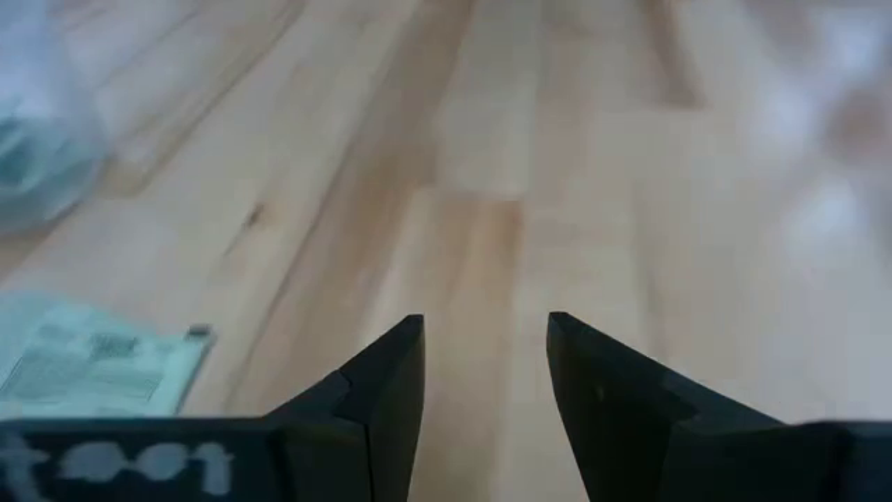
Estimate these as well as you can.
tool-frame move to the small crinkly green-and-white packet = left by 12.3 cm, down by 2.5 cm, forward by 2.3 cm
